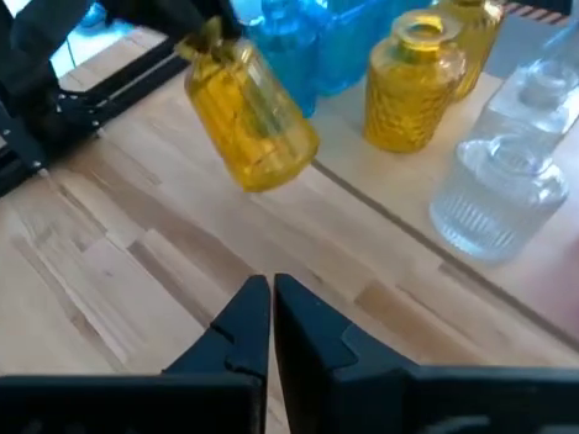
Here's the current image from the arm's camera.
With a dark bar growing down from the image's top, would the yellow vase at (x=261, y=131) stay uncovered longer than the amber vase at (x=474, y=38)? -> yes
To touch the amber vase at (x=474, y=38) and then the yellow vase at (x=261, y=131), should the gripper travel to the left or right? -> left
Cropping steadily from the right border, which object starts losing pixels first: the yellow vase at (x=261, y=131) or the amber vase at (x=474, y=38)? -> the amber vase
